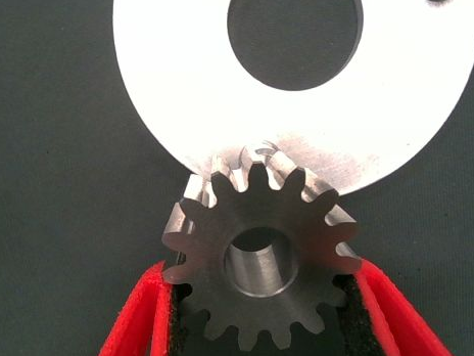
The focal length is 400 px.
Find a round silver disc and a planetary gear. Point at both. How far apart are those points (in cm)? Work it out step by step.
Round silver disc: pixel (353, 128), depth ~ 14.9 cm
Planetary gear: pixel (267, 262), depth ~ 9.4 cm
Difference across the image ~ 5.5 cm
Depth difference = 14.9 - 9.4 = 5.5 cm
Straight-line distance = sqrt(difference across the image**2 + depth difference**2) = sqrt(5.5**2 + 5.5**2) = 7.8 cm
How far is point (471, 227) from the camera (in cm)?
16.0
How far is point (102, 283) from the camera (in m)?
0.170
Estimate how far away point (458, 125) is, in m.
0.153
